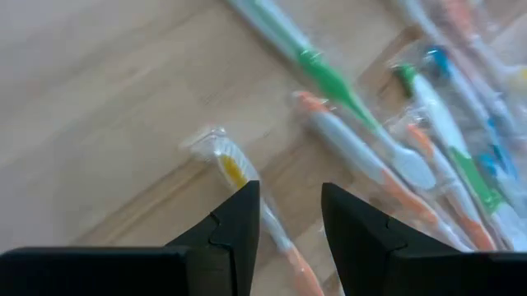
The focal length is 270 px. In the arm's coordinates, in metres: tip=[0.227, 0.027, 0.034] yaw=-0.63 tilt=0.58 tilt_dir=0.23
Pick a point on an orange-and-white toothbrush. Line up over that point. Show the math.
Orange-and-white toothbrush: at (240, 176)
Spot straight below the gripper: (264, 192)
Error right in the picture ≈ -0.014 m
Error up in the picture ≈ 0.009 m
Picture right, in the arm's axes = (cos(yaw), sin(yaw)) = (cos(-0.63), sin(-0.63)) = (0.808, -0.589)
Picture up, in the arm's axes = (-sin(yaw), cos(yaw)) = (0.589, 0.808)
Move = error right × picture right + error up × picture up = -0.014 × (0.808, -0.589) + 0.009 × (0.589, 0.808) = (-0.006, 0.016) m
Target = tip + move = (0.227, 0.027) + (-0.006, 0.016) = (0.221, 0.043) m
Length of the move = √((-0.006)² + 0.016²) = 0.017 m
Lined up before the move (within 0.02 m)? 0.017 < 0.02, so yes
